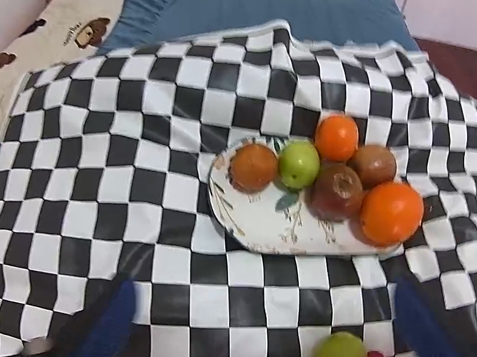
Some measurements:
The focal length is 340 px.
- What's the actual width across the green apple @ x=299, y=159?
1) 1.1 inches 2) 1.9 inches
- 2
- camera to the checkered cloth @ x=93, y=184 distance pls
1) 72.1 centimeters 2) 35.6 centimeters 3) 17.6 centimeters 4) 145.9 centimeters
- 2
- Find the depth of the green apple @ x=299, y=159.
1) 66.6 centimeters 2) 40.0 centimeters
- 2
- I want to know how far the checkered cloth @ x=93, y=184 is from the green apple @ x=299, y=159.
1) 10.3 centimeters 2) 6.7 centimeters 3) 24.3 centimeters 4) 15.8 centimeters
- 3
